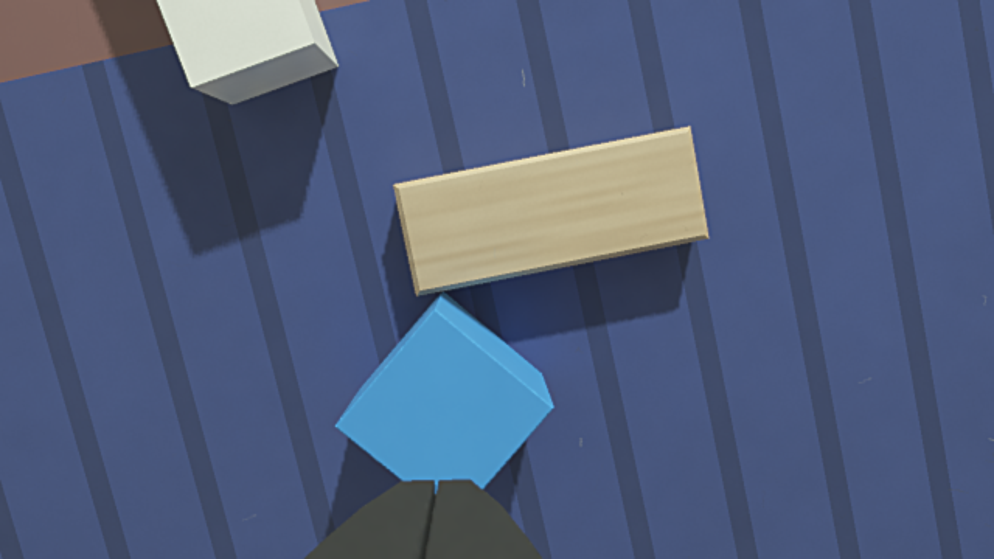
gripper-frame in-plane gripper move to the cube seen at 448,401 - 0.000 metres to the right, 0.014 metres up
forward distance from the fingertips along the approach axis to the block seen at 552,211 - 0.057 metres
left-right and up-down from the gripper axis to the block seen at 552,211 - 0.027 metres to the right, 0.059 metres up
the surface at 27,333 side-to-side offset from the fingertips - 0.123 metres to the left
